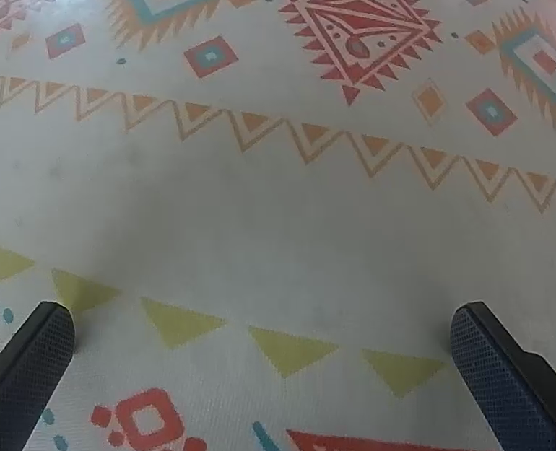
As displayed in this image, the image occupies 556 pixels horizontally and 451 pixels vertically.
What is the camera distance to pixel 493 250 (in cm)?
13.0

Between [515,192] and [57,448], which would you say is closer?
[57,448]

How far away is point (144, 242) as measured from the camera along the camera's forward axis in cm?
12.8

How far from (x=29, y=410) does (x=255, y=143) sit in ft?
0.348

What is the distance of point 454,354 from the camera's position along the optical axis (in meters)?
0.112

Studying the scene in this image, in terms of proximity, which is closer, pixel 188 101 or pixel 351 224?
pixel 351 224

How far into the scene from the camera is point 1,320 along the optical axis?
11.4 centimetres

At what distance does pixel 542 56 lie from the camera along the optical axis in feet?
0.579

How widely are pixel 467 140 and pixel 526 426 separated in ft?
0.355

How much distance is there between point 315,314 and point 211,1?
14.8cm

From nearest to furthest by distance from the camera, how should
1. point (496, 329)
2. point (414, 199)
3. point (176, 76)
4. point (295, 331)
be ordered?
point (496, 329) < point (295, 331) < point (414, 199) < point (176, 76)

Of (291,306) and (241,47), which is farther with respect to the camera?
(241,47)

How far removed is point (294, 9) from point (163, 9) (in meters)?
0.061

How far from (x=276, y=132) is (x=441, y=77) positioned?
7.5 cm

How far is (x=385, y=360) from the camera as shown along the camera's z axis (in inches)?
4.50

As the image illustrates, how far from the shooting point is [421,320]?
119 millimetres

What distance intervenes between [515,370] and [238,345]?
0.227 feet

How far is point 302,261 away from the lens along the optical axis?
0.127 metres

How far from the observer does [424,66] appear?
16.7 centimetres

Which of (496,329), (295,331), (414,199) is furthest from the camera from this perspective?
(414,199)

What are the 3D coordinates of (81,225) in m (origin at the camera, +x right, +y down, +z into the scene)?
(-0.061, 0.001, 0.130)

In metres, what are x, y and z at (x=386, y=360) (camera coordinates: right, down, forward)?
(0.029, 0.037, 0.114)

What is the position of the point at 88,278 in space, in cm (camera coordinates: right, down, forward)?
(-5.5, 1.6, 12.2)
